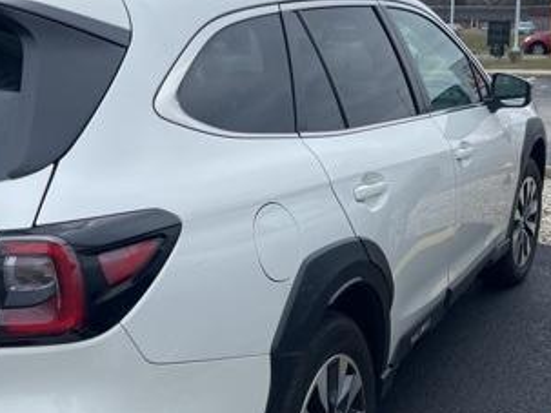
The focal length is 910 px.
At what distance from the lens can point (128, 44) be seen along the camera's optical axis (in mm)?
2107

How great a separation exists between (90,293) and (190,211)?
323 mm

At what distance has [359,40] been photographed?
3292mm

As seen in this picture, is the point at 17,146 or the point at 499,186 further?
the point at 499,186

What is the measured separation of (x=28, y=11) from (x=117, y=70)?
220 mm

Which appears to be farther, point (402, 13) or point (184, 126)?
point (402, 13)

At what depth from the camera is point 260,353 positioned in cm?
217

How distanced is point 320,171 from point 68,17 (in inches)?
34.0

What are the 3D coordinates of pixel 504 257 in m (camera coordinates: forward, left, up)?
(4.95, -1.27, -0.28)

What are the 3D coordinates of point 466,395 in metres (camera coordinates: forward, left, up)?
(3.93, -0.84, -0.83)

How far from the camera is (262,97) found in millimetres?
2574

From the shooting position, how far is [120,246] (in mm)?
1840

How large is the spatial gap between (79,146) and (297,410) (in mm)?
918

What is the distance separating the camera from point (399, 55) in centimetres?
357

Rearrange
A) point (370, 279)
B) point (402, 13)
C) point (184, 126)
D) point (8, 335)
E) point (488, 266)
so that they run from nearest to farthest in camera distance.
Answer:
point (8, 335) → point (184, 126) → point (370, 279) → point (402, 13) → point (488, 266)

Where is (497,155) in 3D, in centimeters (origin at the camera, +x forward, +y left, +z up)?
(431, -107, 25)

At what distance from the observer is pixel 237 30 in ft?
8.31

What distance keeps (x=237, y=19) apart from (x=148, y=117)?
0.60 m

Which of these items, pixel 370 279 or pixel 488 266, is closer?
pixel 370 279

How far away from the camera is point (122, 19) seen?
7.03 feet

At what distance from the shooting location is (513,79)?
4.49m

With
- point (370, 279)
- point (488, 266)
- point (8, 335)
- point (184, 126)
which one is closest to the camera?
point (8, 335)

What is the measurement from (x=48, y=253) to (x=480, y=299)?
380 centimetres
